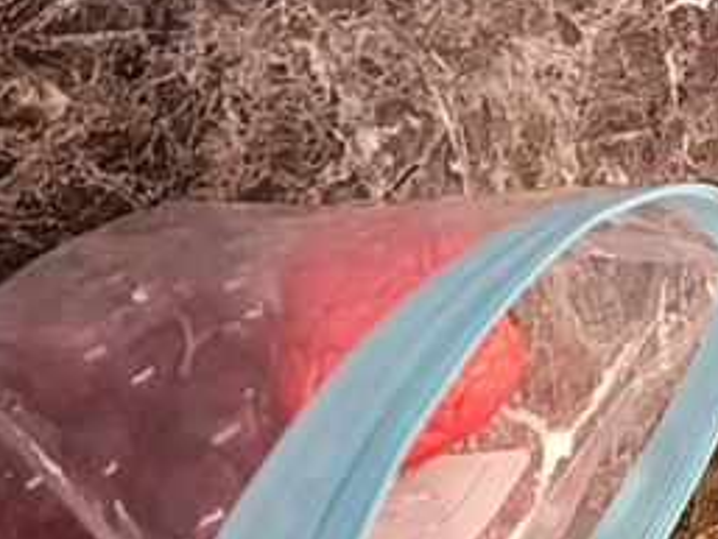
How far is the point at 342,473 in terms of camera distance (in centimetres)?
8.6

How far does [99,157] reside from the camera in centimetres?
26.3

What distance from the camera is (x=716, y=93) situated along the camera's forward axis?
0.47 meters

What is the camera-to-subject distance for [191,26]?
0.29 meters

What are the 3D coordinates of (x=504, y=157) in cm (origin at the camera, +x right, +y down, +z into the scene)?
(5.6, -4.2, 36.1)

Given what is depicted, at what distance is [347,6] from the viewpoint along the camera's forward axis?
33.0 centimetres

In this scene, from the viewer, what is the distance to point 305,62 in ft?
1.03

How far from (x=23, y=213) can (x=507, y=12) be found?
222mm

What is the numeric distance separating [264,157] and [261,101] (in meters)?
0.02

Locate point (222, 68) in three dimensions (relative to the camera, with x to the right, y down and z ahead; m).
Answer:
(-0.043, -0.063, 0.294)

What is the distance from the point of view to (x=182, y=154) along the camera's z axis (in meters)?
0.28

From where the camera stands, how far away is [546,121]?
1.252ft

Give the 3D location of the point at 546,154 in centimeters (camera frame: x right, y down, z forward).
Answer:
(7.5, -4.5, 37.7)

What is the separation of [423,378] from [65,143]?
0.633 ft

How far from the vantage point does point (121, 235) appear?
0.25 meters
